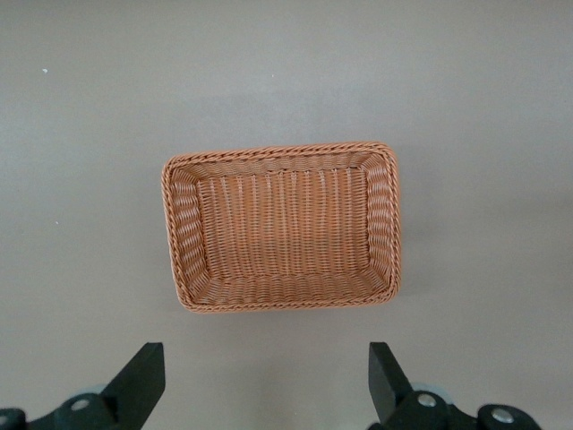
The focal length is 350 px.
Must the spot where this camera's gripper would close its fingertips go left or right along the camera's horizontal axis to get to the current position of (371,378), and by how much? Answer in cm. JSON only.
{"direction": "right", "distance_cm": 4.5}

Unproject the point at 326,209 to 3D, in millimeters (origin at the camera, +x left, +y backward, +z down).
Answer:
(-60, -565, -16)

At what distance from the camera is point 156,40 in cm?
52.8

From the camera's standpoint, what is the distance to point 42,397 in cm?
62.6

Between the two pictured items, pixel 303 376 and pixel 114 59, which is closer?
pixel 114 59

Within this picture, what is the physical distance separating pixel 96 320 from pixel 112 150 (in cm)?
29.5

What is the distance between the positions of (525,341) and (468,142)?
353mm

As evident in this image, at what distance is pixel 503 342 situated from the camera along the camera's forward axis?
1.923ft

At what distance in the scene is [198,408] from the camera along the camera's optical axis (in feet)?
2.033

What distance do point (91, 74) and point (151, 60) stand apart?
9.9 cm

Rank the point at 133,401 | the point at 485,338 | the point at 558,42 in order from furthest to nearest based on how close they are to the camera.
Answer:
the point at 485,338 > the point at 558,42 > the point at 133,401

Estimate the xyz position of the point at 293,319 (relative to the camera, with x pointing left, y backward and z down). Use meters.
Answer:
(-0.007, -0.591, 0.171)

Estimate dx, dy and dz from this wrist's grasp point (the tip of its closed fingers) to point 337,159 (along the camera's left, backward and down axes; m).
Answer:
(-0.082, -0.354, -0.152)

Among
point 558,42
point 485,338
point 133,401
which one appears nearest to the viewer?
point 133,401

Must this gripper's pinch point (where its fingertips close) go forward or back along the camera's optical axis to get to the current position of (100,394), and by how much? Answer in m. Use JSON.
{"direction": "back", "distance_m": 0.050}

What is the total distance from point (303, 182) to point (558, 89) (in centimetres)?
41.3

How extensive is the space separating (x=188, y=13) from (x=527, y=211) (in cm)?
61.5

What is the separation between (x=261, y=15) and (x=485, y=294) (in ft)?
1.873

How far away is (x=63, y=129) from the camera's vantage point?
1.814 ft

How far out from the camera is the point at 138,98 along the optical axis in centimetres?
54.3

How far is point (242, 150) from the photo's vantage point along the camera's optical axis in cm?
49.8

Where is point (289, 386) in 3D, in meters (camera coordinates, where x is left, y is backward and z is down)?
(-0.001, -0.608, 0.295)

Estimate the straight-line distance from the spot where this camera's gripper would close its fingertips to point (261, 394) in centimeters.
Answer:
51.4

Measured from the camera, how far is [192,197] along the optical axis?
557 mm

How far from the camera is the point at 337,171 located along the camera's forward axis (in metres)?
0.553
